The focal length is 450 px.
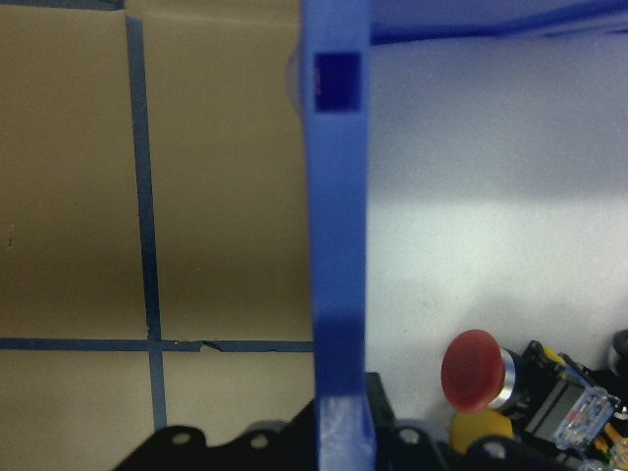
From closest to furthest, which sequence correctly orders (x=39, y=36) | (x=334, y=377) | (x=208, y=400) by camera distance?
(x=334, y=377)
(x=39, y=36)
(x=208, y=400)

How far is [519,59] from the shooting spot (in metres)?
0.30

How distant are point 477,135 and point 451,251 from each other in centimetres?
8.4

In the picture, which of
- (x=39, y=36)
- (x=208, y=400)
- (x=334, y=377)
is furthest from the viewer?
(x=208, y=400)

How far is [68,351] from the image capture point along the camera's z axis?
1.137 ft

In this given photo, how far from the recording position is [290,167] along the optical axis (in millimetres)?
317

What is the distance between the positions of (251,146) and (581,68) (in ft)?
0.75

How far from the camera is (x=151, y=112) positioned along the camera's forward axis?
30.1 cm

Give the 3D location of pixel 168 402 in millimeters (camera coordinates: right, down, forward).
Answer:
(-120, 135, 365)

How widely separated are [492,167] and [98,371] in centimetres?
33.2

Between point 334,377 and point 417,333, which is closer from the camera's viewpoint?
point 334,377

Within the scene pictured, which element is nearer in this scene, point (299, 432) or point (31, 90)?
point (299, 432)

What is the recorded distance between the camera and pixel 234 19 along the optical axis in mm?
288

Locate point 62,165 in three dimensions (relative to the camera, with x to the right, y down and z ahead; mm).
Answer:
(-173, -47, 307)

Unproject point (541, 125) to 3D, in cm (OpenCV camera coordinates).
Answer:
(15.3, -7.5, 31.1)

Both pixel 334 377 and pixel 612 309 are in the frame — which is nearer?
pixel 334 377

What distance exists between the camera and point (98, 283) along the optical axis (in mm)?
332

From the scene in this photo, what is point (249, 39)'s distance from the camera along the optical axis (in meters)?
0.29

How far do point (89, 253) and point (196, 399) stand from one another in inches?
5.60

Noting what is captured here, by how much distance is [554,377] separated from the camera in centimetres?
29.7

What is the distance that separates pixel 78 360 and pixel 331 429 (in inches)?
12.32

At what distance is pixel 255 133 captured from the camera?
30.9 centimetres

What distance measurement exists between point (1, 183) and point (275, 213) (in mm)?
187
